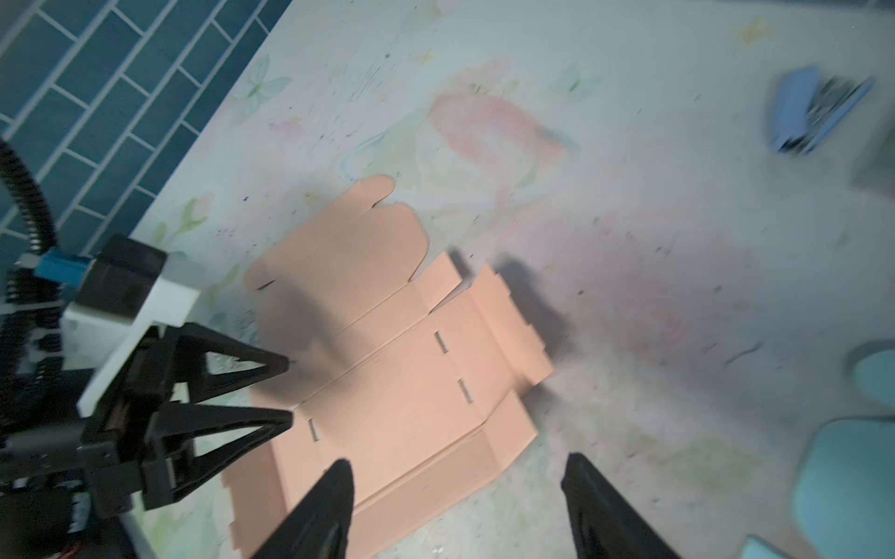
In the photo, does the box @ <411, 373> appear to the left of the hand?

yes

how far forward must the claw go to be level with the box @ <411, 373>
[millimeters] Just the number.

163

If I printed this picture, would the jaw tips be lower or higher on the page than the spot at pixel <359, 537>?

higher

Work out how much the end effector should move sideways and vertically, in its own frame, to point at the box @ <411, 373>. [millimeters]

36 to the left / 103 down

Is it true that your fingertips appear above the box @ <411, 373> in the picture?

no

